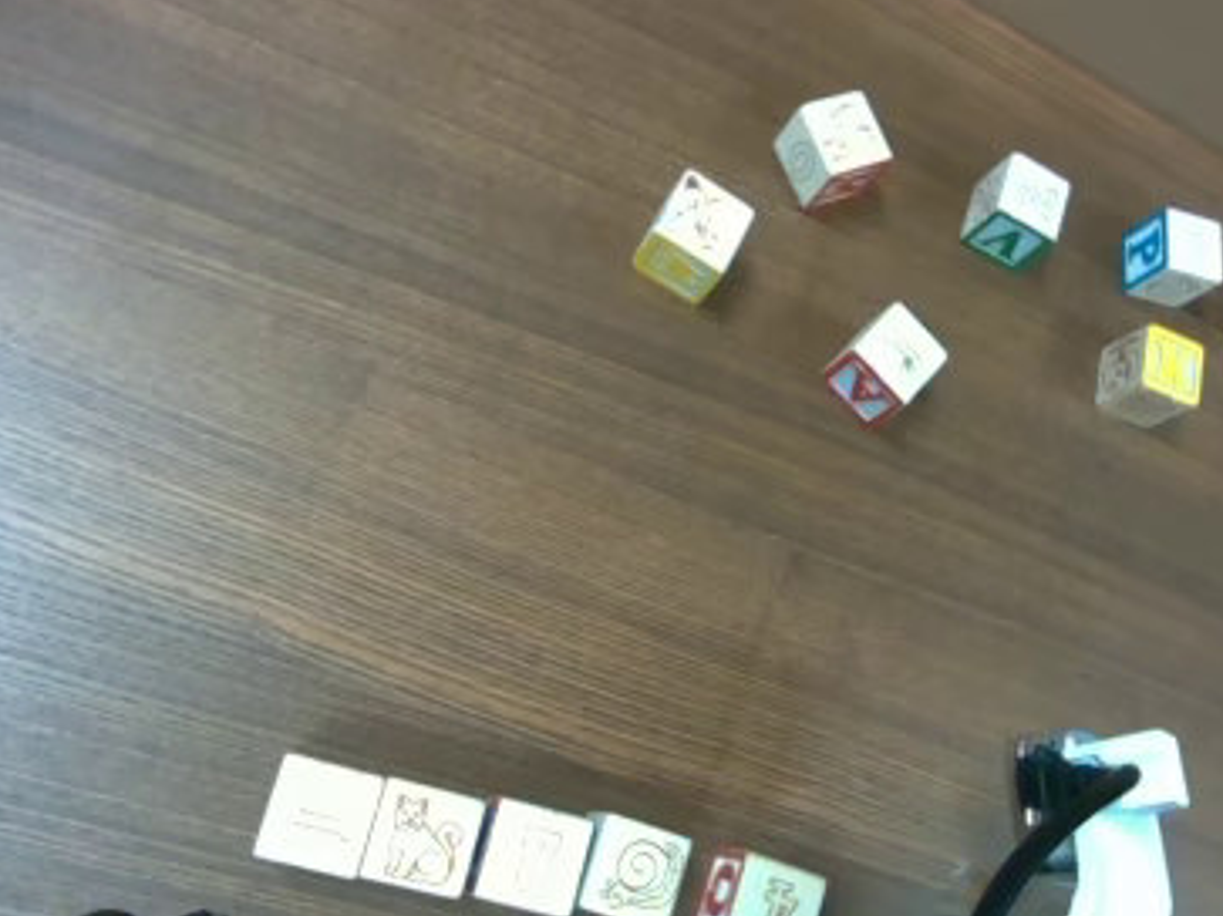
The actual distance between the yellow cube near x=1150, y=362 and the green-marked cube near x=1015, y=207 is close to 85 mm.
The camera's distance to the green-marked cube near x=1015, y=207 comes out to 443 mm.
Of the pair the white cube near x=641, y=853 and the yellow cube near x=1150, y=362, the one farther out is the yellow cube.
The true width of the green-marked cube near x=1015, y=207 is 38 mm.
